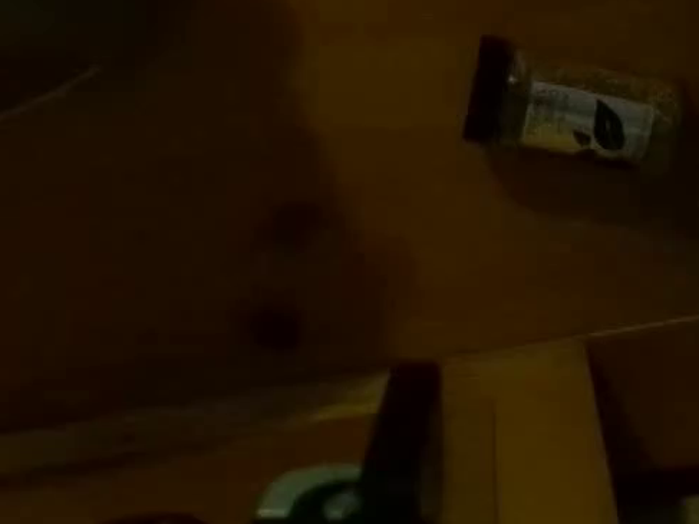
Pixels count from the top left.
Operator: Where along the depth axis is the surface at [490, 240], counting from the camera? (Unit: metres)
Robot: 0.490 metres or so.
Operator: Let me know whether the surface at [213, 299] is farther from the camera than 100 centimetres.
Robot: nope
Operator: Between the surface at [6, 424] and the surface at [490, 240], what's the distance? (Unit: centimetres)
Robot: Close to 25.9 centimetres.
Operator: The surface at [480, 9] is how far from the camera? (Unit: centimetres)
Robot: Depth: 45.2 centimetres.
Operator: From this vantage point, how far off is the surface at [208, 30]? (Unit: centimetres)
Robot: The surface at [208, 30] sits about 47.3 centimetres away.
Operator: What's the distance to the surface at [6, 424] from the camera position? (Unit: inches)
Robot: It's 22.0 inches away.
